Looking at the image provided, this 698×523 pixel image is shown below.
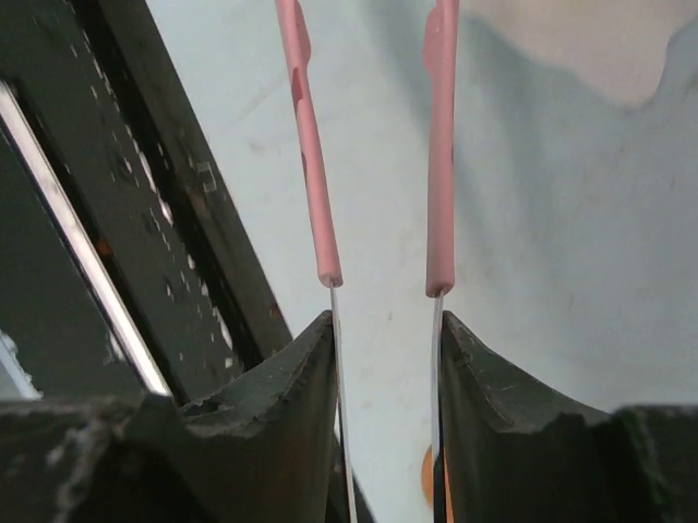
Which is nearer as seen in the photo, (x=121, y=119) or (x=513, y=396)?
(x=513, y=396)

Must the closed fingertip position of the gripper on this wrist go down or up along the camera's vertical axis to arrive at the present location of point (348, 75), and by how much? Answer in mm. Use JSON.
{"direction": "up", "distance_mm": 118}

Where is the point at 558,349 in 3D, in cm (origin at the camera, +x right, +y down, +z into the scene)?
(13.3, 5.6, 28.6)

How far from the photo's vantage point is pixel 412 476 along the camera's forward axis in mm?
309

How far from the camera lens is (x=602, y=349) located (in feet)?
0.936

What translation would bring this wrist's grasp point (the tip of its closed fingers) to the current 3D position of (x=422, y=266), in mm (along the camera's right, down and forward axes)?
(32, -15, 127)

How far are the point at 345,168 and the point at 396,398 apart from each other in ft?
0.479

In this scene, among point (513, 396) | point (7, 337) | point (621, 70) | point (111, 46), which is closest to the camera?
point (513, 396)

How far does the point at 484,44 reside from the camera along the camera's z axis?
24.6cm

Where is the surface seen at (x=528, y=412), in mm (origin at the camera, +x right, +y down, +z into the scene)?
(27, 23, 68)

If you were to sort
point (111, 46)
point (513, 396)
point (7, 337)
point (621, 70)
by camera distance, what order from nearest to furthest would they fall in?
1. point (513, 396)
2. point (621, 70)
3. point (111, 46)
4. point (7, 337)

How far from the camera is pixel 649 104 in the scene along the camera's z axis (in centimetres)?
25.1

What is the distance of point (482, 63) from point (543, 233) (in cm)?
10.3

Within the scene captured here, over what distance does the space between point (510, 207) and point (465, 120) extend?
5.7cm

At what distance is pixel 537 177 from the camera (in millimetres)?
262

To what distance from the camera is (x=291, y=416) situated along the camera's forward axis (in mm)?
80

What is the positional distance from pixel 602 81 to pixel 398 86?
10.6cm

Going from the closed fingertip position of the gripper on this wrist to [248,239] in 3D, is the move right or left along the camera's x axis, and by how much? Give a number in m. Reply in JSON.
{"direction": "left", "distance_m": 0.069}

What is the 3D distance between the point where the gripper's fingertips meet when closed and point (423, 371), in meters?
0.155

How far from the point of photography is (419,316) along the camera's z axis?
0.283 m

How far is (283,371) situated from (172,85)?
21.6 cm

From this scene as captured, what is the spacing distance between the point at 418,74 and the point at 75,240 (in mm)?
210

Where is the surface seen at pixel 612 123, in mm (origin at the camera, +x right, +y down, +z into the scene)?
(150, -78, 254)

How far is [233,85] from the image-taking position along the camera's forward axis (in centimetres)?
25.5

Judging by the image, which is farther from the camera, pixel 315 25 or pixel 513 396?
pixel 315 25

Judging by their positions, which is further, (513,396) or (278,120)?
(278,120)

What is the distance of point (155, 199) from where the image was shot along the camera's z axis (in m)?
0.269
